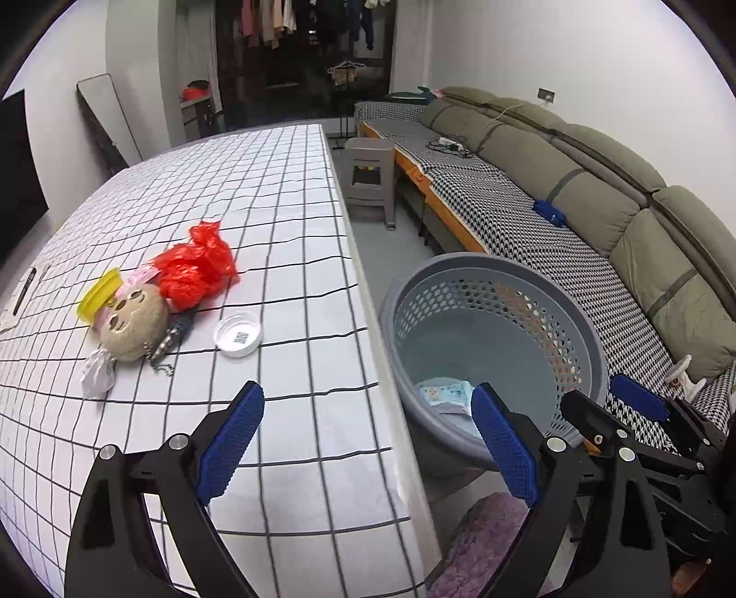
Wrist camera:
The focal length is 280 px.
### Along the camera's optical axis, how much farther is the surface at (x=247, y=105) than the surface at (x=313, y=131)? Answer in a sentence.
That's about 75.9 in.

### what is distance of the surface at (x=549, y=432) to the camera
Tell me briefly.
Roughly 10.0 in from the viewpoint.

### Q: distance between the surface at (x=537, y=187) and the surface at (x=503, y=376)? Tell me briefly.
About 47.7 in.

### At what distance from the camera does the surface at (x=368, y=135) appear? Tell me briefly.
84.0 in or so.

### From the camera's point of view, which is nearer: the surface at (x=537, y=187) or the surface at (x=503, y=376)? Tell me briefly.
the surface at (x=503, y=376)

